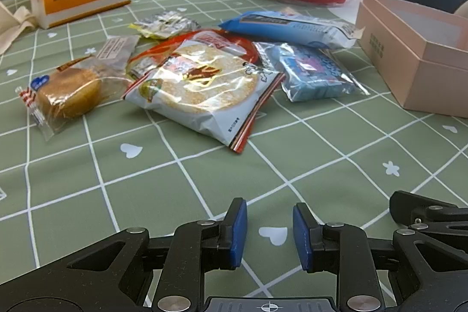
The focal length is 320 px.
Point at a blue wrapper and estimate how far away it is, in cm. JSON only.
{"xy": [278, 26], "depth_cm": 30.4}
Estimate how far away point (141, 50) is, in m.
0.32
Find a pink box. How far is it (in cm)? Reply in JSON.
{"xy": [440, 63], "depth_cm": 25.1}
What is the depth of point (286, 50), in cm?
29.2
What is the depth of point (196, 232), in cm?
9.4
